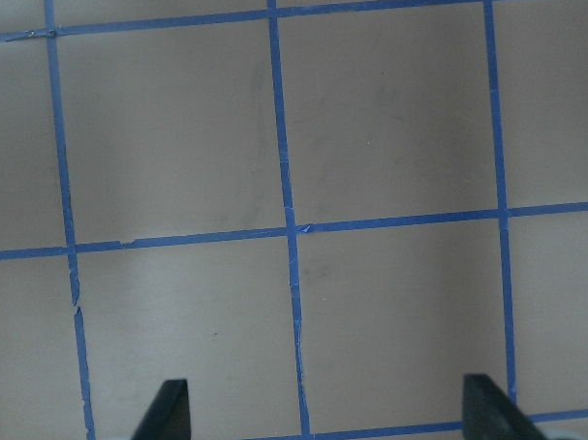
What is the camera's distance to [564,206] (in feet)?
1.641

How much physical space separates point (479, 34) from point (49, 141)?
481mm

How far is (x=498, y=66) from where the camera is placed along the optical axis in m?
0.493

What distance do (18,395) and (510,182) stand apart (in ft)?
1.957

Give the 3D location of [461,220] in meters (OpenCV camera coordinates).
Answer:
(0.185, 0.001, 0.499)

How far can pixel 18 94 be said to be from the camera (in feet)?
1.589

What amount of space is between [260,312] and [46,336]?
0.786 feet

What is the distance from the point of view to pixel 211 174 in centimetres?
49.2

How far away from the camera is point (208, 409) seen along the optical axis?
1.645 ft

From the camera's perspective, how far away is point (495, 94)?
49.4cm

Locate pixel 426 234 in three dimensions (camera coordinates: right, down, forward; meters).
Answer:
(0.147, 0.016, 0.499)

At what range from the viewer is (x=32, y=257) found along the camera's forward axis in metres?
0.491

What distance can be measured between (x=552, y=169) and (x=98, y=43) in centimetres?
51.5

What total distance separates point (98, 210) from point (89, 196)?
0.017 m

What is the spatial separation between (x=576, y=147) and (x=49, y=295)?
0.604m

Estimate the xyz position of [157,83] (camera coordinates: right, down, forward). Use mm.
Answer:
(-148, -148, 487)

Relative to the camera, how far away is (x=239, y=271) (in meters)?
0.497

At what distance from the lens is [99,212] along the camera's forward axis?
1.610 feet
